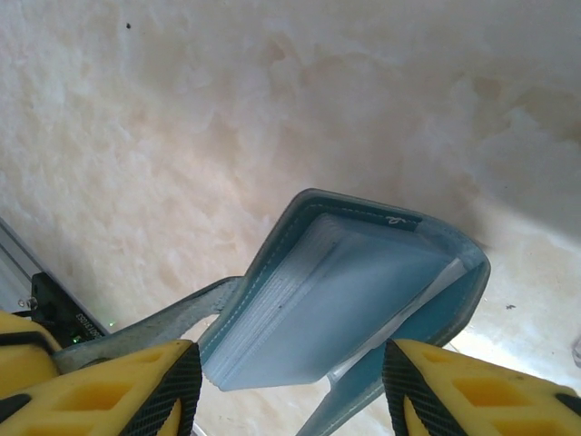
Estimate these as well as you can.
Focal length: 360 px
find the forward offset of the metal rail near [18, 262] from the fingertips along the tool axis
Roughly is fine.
27 cm
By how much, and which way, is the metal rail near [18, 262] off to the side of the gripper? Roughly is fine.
31 cm left
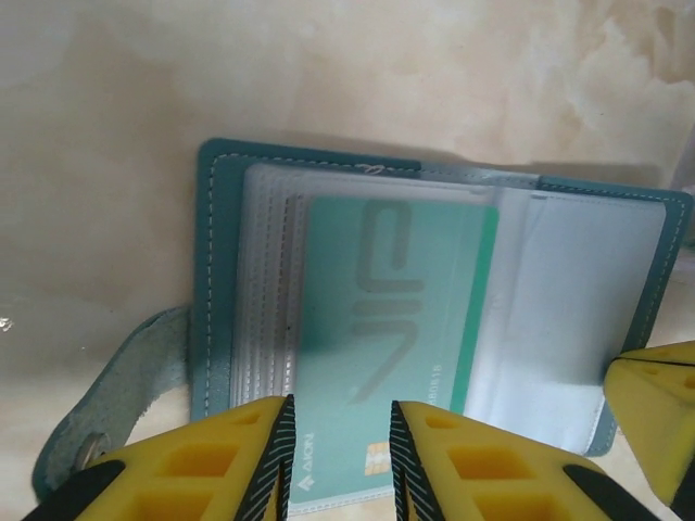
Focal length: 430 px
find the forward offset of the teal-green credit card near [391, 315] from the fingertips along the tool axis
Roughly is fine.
3 cm
